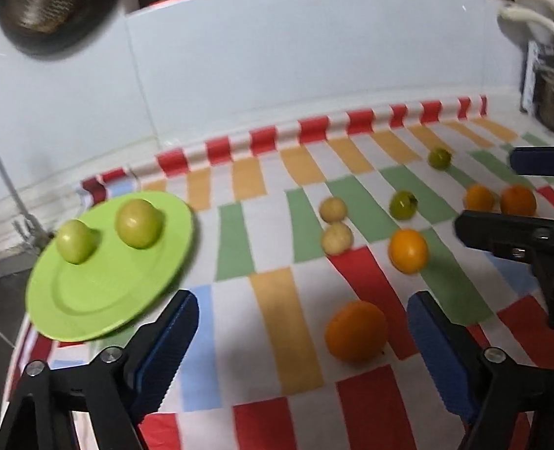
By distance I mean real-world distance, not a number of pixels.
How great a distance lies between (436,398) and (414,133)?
15.38 inches

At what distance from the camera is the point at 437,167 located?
330mm

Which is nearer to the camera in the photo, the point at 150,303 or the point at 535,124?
the point at 150,303

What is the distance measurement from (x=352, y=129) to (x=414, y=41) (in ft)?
0.613

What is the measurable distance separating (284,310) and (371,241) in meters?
0.103

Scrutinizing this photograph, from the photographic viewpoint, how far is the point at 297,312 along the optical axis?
0.717 feet

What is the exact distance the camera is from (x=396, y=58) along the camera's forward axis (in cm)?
39.4

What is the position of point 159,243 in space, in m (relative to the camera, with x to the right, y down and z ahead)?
(-0.123, 0.020, 0.297)

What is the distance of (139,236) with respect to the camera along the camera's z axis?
281 mm

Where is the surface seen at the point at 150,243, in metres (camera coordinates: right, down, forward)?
(-0.131, 0.020, 0.291)

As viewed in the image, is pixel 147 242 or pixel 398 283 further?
pixel 147 242

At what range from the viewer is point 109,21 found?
289 millimetres

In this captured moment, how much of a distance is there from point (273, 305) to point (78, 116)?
0.392 m

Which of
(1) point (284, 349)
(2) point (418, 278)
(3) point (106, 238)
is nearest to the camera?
(1) point (284, 349)

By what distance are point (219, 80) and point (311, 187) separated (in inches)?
7.88

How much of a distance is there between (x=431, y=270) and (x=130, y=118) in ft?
1.385

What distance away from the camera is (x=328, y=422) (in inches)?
5.93

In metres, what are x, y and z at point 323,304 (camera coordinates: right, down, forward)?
(0.035, 0.060, 0.220)

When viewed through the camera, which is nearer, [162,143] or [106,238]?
[106,238]

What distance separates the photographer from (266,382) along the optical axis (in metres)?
0.179

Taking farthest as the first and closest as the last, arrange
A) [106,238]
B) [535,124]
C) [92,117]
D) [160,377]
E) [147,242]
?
[535,124]
[92,117]
[106,238]
[147,242]
[160,377]

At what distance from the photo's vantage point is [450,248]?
9.28 inches

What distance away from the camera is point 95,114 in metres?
0.363
